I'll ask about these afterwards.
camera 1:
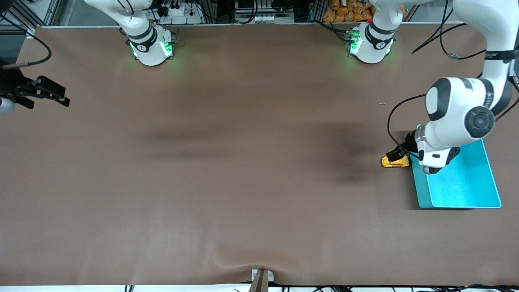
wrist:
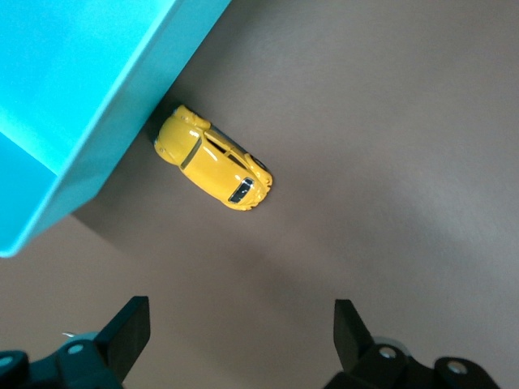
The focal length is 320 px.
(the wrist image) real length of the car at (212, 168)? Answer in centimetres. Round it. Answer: 11 cm
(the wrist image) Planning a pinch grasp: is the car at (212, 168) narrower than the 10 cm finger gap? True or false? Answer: true
